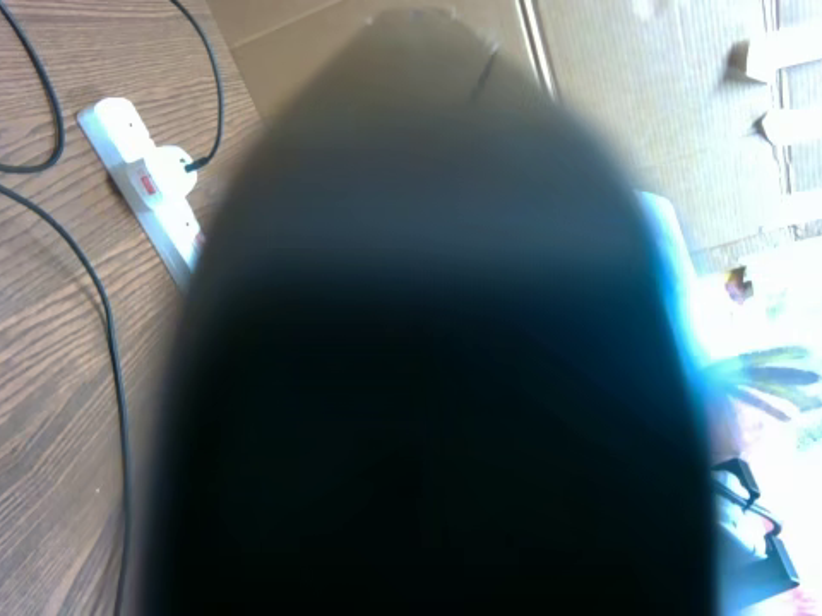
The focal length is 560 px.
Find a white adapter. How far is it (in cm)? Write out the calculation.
Position in the image: (144, 165)
Opposite edges: (128, 202), (185, 167)
Size in the image = sqrt((185 - 128)^2 + (202 - 167)^2) = 67 px
Real size ≈ 6.4 cm
Depth = focal length * real size / size in the image = 560 * 6.4 / 67 = 53.5 cm
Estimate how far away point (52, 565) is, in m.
0.37
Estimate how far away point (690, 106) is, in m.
0.83
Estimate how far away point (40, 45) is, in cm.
48.5
